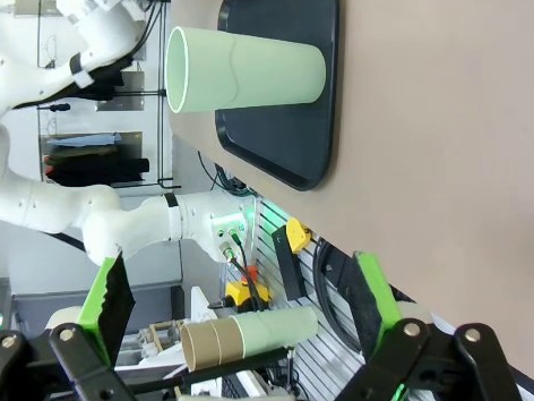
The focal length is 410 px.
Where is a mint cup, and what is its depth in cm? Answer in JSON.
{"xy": [217, 70], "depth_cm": 37.4}
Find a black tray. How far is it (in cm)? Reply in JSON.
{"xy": [292, 3], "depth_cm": 48.3}
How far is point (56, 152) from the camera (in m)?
3.84
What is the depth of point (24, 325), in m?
4.03
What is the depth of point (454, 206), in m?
0.28
